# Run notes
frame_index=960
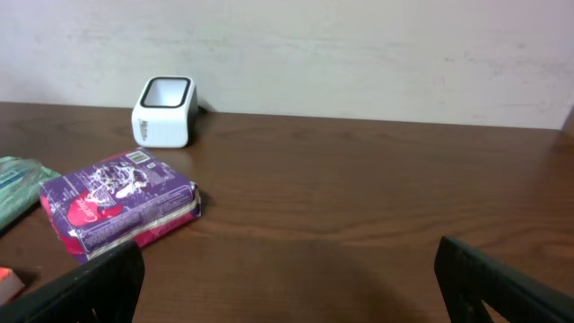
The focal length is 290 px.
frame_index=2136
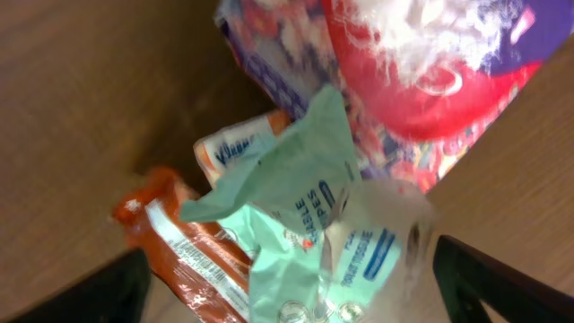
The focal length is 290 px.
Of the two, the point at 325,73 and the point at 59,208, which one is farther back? point at 59,208
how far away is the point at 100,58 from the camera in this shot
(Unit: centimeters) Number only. 17.1
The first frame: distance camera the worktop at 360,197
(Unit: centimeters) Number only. 38.8
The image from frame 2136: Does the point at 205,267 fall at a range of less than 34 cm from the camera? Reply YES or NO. YES.
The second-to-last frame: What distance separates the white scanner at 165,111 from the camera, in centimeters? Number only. 45.9
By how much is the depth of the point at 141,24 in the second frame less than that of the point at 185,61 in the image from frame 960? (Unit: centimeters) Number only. 40.4
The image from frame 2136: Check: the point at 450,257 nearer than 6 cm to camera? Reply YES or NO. NO.
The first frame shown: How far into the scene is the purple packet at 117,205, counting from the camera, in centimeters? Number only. 27.4
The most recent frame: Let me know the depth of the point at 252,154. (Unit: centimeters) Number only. 15.2
